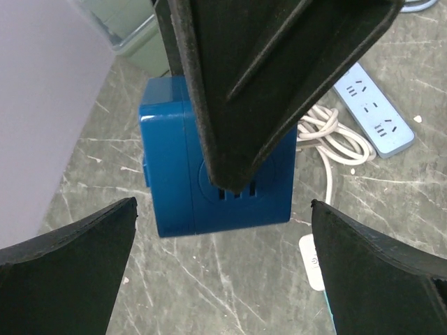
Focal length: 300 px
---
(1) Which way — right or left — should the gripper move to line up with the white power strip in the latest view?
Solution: right
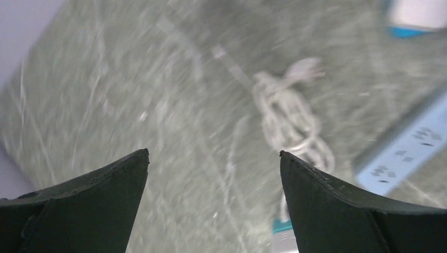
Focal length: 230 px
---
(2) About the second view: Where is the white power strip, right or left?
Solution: right
